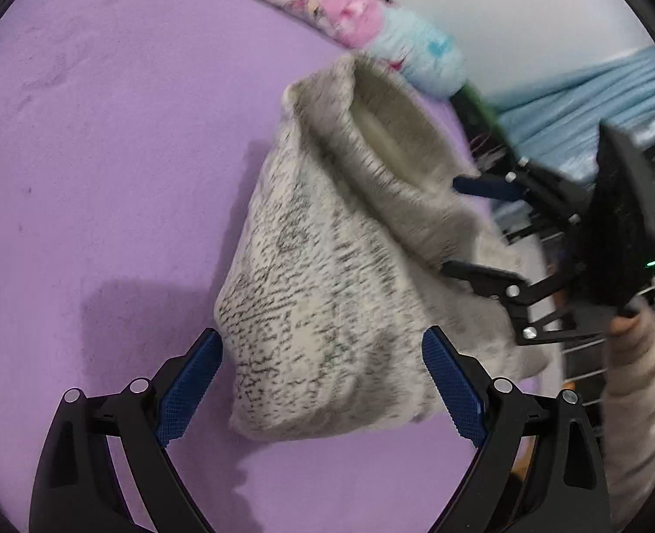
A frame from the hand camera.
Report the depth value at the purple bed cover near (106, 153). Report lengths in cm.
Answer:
14.3 cm
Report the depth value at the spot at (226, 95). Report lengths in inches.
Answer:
9.7 in
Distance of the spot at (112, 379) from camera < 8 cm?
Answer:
Nope
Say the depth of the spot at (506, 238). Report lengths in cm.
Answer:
77.3 cm
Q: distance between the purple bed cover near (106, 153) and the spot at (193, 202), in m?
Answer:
0.089 m
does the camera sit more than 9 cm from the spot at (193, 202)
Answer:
Yep
